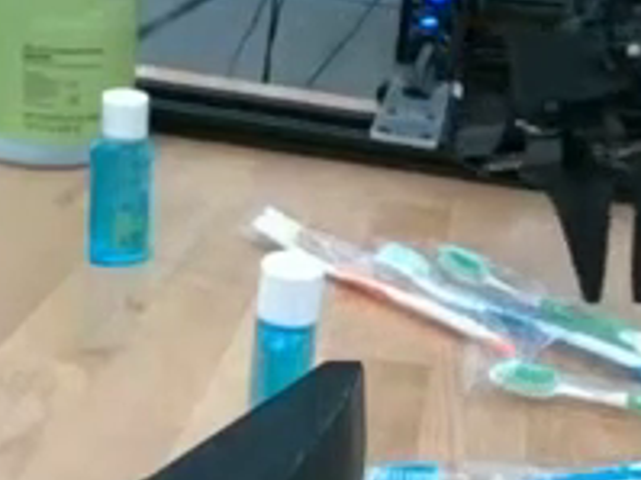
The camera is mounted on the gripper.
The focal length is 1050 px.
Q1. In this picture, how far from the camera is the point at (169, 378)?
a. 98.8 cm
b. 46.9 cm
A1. b

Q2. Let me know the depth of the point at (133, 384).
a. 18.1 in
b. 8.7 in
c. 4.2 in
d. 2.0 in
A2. a

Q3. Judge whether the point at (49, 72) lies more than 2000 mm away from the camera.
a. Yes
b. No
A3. b

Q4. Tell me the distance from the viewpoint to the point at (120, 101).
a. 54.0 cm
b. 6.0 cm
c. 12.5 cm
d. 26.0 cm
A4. a

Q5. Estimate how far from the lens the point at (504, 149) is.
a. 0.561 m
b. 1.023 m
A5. a

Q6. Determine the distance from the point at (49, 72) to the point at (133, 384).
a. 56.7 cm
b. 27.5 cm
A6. b

